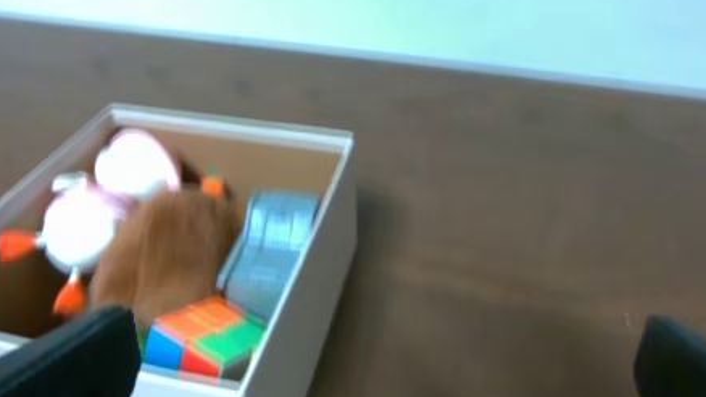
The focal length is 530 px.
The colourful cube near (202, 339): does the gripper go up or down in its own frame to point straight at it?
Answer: down
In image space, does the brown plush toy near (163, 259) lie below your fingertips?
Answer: no
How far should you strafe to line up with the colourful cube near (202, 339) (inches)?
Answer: left by 3.5 in
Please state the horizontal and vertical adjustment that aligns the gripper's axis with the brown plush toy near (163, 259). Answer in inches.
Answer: left by 4.8 in, down by 3.9 in
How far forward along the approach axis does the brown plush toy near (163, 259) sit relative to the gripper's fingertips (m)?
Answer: 0.170 m
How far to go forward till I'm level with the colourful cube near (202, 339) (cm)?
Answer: 12.8 cm
